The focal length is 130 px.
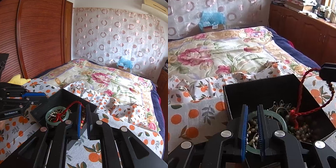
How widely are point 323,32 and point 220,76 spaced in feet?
3.98

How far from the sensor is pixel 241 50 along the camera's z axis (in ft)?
3.21

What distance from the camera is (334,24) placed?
1200 mm

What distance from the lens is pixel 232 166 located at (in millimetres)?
155

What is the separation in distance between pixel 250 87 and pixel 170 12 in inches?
73.10

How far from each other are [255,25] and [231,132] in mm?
2159

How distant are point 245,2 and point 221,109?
6.345 feet

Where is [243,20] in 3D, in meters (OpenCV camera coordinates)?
(-0.131, -1.003, 1.860)

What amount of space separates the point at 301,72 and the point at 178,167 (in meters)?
0.85

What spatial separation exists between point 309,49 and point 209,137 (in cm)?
159.7

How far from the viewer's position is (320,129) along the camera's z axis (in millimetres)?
169

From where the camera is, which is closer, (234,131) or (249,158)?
(234,131)

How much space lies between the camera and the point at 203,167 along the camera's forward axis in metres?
0.05

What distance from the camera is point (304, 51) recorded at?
5.111 feet

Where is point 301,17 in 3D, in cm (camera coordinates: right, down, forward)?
(63.9, -84.5, 142.2)

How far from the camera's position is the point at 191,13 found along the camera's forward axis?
4.905 ft

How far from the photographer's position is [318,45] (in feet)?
4.35

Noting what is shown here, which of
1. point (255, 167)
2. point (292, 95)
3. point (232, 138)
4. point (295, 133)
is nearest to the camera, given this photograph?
point (232, 138)

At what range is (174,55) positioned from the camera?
879 mm

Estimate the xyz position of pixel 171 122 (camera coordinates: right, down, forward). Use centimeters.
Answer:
(-14.1, 7.0, 19.0)

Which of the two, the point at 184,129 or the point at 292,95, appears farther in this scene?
the point at 292,95

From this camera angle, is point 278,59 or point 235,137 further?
point 278,59

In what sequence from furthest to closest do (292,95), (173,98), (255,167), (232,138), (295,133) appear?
(173,98) → (292,95) → (295,133) → (255,167) → (232,138)
